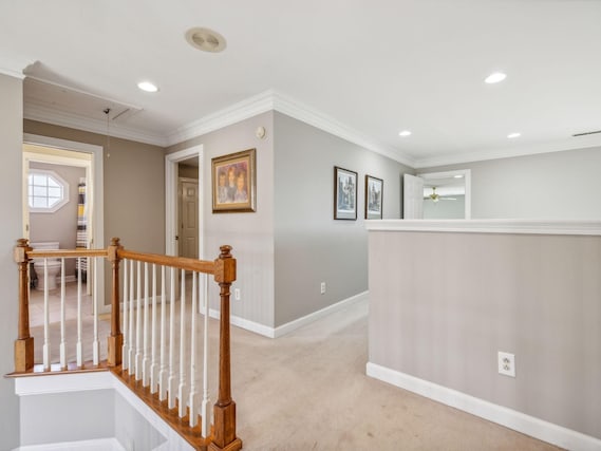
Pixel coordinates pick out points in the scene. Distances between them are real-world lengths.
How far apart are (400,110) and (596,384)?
2831 millimetres

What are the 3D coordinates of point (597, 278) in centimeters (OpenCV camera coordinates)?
(145, 26, 133)

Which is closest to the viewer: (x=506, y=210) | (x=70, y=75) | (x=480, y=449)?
(x=480, y=449)

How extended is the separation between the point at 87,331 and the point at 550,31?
4.74 meters

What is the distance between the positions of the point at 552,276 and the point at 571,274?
76mm

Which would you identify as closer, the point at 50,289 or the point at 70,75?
the point at 70,75

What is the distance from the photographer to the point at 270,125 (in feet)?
9.26

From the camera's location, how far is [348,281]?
153 inches

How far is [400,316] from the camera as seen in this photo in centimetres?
198

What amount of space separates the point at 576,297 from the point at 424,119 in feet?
8.89

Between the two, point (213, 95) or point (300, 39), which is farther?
point (213, 95)

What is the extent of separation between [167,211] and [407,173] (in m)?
4.24

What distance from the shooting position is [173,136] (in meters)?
4.04

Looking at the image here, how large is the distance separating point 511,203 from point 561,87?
261 cm

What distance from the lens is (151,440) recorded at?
187 cm

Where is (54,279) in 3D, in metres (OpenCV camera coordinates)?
(-4.21, 0.92, 5.09)

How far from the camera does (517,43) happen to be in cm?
193

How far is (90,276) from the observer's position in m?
4.12

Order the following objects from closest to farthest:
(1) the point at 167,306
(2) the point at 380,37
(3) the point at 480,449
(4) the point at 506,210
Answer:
(3) the point at 480,449
(2) the point at 380,37
(1) the point at 167,306
(4) the point at 506,210

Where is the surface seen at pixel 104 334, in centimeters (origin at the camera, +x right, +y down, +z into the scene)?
(-202, 112, 303)

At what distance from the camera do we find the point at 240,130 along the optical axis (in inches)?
124

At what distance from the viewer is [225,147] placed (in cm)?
332

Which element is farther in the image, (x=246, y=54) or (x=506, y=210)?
(x=506, y=210)
